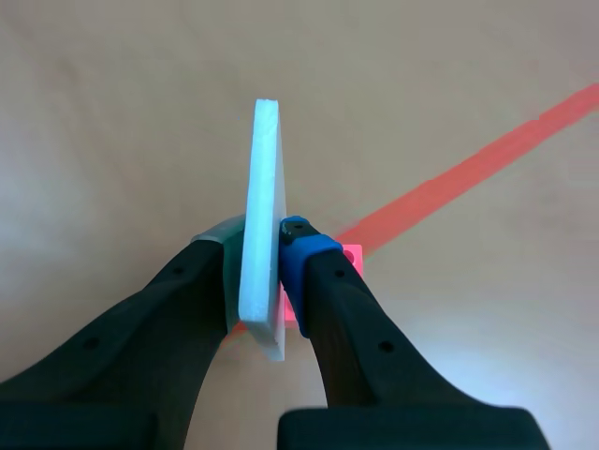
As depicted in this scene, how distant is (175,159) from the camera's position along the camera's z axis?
0.242m

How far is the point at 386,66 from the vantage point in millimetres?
313

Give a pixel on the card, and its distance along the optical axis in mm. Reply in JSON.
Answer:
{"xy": [260, 253], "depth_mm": 93}

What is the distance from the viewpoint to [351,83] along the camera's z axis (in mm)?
297

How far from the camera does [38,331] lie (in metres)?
0.183

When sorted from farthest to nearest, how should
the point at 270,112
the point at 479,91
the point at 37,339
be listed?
the point at 479,91 → the point at 37,339 → the point at 270,112

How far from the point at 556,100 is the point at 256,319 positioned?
354 mm

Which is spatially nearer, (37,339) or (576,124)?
(37,339)

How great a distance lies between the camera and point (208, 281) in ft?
0.312

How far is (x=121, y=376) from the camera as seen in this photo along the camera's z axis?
6.2cm

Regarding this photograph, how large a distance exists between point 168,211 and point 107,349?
17.1 centimetres

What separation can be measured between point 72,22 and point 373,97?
0.251 metres

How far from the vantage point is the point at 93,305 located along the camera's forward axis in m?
0.192

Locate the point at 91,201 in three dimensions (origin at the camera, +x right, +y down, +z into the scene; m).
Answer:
(-0.130, -0.013, 0.221)

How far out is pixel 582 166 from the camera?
0.928ft

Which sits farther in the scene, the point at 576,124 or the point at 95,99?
the point at 576,124

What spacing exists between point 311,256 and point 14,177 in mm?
221

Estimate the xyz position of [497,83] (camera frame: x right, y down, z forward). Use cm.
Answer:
(17.0, -12.3, 32.0)
